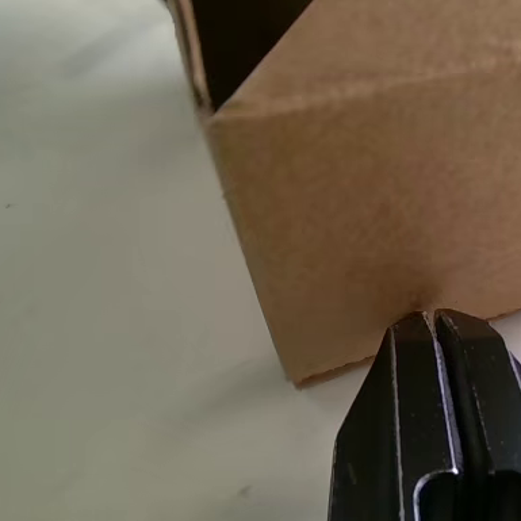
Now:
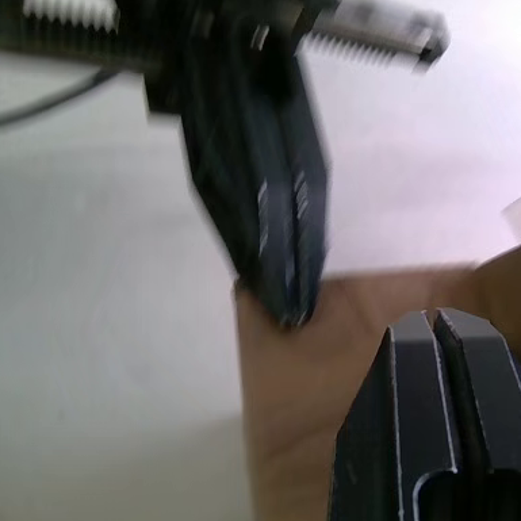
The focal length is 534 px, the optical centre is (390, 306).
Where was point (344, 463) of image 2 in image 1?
on the gripper
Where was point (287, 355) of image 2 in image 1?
moved
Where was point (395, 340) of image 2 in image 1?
on the gripper
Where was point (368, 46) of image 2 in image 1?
out of view
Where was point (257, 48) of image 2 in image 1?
out of view
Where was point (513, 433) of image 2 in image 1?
on the gripper
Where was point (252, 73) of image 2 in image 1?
out of view
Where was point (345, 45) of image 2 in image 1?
out of view
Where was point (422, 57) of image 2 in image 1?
out of view
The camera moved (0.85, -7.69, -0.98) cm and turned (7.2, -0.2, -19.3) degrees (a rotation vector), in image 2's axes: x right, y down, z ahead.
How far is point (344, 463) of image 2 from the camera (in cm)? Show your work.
Same point in image 1: it moves with the camera, so can't triangulate
Depth by eye ~ 6.3 cm
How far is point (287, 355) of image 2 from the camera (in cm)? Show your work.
Same point in image 1: it moved, so can't triangulate
Depth by eye ~ 11.3 cm
